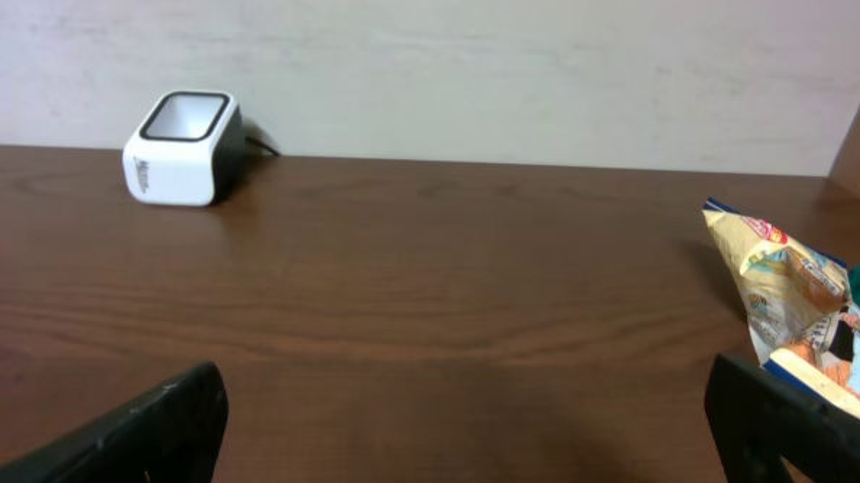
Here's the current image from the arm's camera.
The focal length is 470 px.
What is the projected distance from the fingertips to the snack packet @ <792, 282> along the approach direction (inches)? It's 8.1 inches.
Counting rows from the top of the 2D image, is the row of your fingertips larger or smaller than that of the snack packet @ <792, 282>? The row number is larger for the fingertips.
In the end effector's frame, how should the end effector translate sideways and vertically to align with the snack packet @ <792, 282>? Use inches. Aligning the claw with the snack packet @ <792, 282> in the tool frame takes 9.0 inches right and 3.7 inches down.
